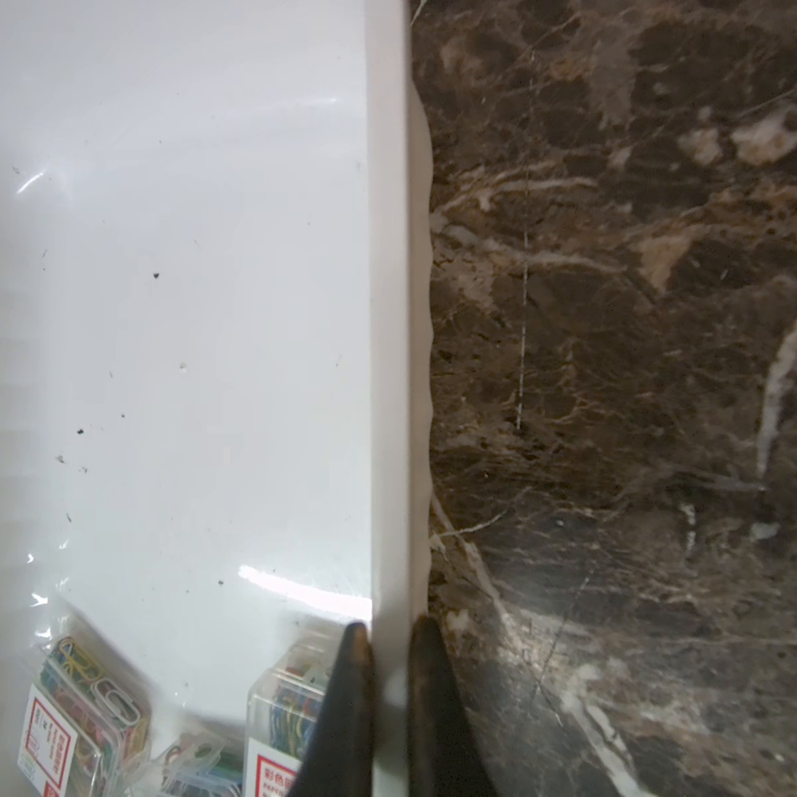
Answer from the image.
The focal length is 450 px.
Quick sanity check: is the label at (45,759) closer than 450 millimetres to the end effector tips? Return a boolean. True
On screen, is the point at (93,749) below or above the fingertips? Below
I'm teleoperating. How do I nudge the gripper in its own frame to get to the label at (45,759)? 147 millimetres to the left; 123 millimetres down; 40 millimetres forward
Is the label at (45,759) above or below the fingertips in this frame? Below
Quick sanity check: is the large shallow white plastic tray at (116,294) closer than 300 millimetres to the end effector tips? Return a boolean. True
